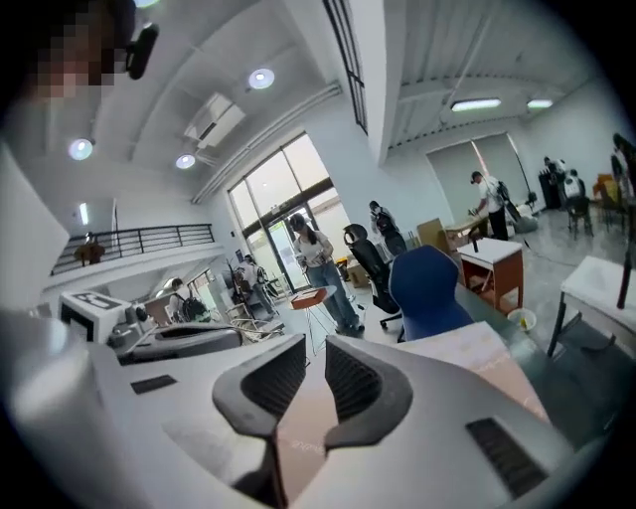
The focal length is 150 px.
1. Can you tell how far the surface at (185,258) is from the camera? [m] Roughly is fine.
3.3
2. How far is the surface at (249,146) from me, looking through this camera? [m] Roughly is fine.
3.4
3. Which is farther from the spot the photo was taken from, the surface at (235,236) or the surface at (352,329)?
surface at (235,236)
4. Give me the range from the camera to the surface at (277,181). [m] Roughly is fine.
4.1
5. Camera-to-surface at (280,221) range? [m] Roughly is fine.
4.3
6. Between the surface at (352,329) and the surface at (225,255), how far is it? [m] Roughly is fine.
4.7
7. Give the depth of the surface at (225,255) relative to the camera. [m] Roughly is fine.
4.6
